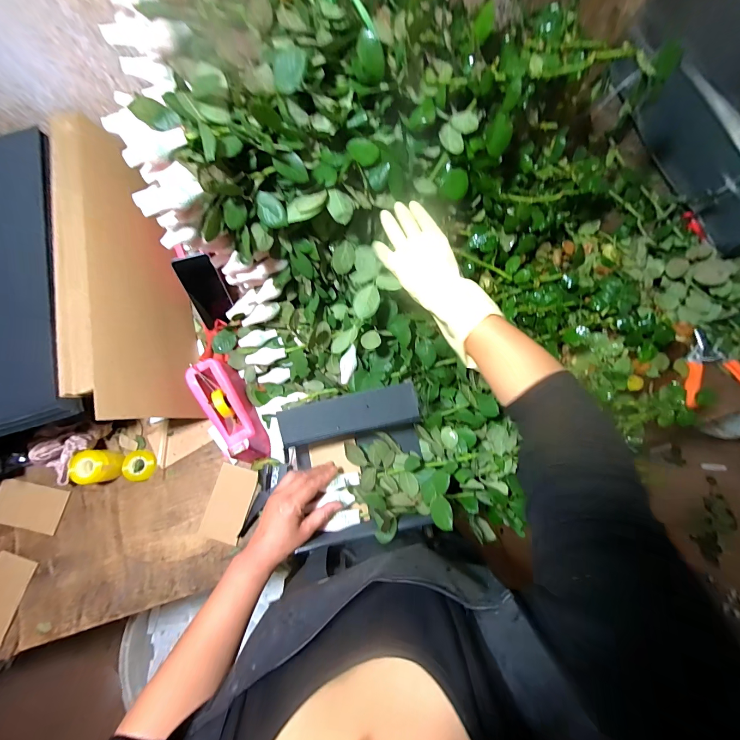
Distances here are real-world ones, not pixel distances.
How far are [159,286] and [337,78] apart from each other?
47.9 centimetres

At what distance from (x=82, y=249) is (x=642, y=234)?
1.114m

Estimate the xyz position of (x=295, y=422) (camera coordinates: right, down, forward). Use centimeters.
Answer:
(-11.1, 7.8, 48.5)

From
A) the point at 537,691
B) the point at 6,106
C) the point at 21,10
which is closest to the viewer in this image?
the point at 537,691

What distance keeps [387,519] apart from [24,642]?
715mm

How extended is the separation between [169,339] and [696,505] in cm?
207.8

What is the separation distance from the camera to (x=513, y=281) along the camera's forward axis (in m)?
0.651

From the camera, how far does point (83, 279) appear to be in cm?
54.1

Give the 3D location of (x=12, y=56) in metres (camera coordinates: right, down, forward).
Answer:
(-0.593, -0.520, 0.542)

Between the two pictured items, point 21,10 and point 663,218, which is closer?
point 21,10

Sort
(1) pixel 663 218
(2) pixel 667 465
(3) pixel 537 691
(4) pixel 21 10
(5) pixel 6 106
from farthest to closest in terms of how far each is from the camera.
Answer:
1. (2) pixel 667 465
2. (1) pixel 663 218
3. (5) pixel 6 106
4. (4) pixel 21 10
5. (3) pixel 537 691

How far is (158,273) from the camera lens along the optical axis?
0.640m

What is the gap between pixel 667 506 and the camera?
1453 millimetres

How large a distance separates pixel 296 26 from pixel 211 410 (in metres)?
0.646

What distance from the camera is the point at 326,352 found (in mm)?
640

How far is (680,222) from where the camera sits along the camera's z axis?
0.754m

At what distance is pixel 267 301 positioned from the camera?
649 millimetres

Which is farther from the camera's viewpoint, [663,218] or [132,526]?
[663,218]

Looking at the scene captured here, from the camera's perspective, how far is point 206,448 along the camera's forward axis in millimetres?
672

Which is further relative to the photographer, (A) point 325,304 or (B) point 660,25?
(B) point 660,25

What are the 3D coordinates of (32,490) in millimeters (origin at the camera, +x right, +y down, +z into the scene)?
(-671, 240, 649)

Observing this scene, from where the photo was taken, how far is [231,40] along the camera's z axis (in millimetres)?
470

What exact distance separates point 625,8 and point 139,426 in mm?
1430
